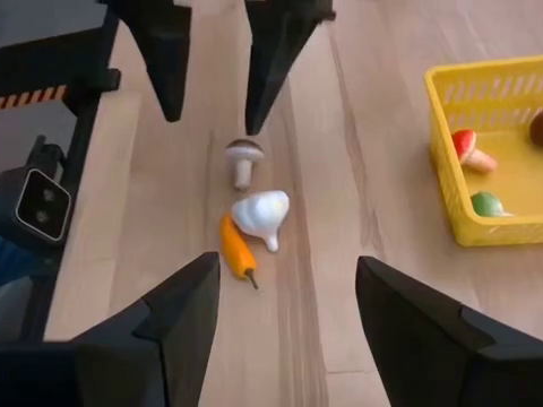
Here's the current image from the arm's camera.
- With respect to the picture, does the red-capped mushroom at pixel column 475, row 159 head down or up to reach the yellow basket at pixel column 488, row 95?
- up
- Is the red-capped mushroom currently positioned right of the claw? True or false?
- true
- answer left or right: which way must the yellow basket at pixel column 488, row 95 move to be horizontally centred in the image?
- left
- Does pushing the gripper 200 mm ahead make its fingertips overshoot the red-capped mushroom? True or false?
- true
